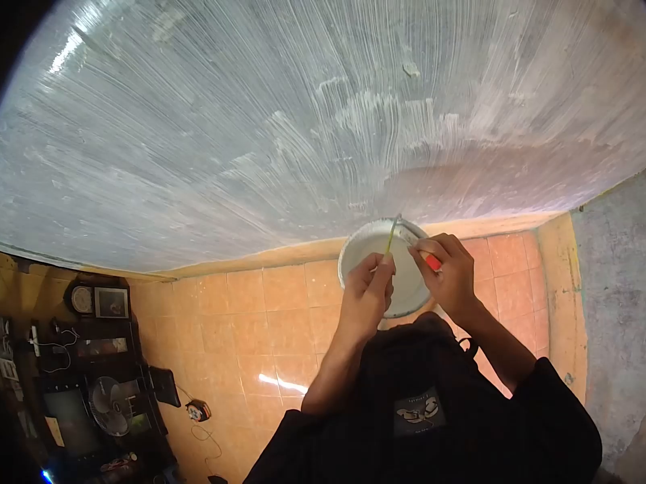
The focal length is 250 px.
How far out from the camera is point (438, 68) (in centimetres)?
24.5

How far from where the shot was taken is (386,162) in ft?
1.649

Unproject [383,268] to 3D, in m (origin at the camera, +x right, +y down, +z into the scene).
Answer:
(0.078, 0.035, 0.315)

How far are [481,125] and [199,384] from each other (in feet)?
7.098

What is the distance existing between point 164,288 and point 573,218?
115.32 inches

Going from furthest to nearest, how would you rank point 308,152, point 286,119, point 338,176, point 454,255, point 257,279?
point 257,279
point 338,176
point 308,152
point 286,119
point 454,255

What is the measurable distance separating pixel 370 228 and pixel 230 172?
1.016ft

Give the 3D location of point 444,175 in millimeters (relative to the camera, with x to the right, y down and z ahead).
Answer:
(308, -175, 572)

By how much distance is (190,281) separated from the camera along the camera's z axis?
173.3 cm

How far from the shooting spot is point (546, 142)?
0.367 m

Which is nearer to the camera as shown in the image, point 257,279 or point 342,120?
point 342,120

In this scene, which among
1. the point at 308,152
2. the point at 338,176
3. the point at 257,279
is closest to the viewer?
the point at 308,152

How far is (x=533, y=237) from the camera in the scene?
1272mm

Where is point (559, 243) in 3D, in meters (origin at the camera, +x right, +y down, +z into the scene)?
(1.455, -0.006, 1.014)

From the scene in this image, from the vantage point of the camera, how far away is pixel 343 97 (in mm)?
312

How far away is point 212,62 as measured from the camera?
8.62 inches

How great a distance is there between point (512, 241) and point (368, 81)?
1.591 metres

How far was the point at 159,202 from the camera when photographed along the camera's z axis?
53.1cm

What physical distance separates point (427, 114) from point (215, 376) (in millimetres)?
1953

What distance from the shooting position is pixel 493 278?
1301 millimetres

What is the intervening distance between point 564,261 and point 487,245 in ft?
1.871

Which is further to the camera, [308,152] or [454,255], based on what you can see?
[308,152]
